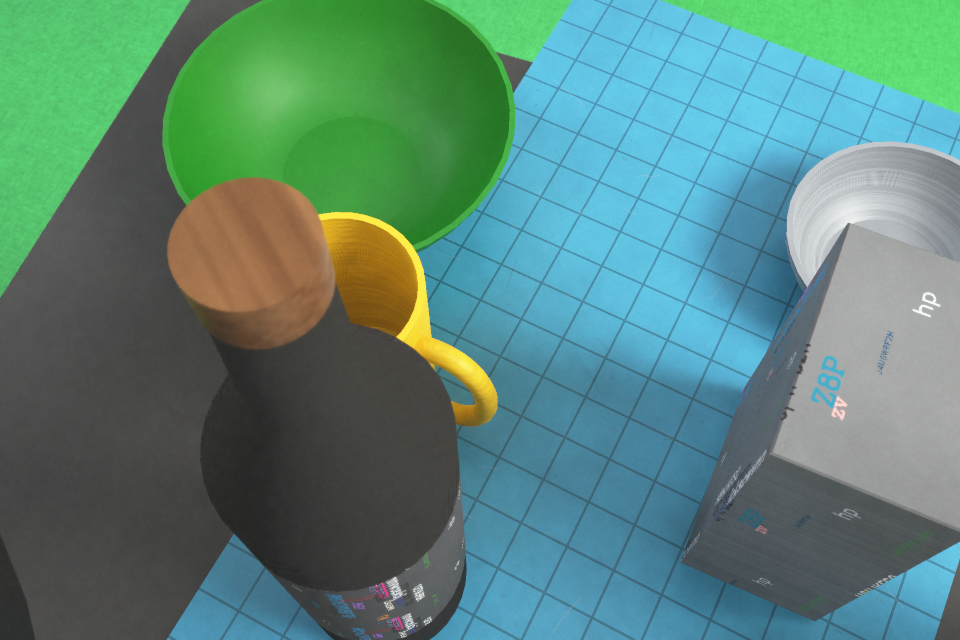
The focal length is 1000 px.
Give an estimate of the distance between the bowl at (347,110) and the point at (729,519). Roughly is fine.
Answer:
Roughly 32 centimeters.
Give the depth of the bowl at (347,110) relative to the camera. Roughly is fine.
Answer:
Close to 57 centimeters.
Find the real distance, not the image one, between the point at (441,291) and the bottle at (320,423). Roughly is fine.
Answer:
Best guess: 29 centimeters.
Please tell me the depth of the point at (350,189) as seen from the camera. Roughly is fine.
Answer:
Close to 55 centimeters.
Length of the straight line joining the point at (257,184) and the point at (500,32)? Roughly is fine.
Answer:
It's about 136 centimeters.
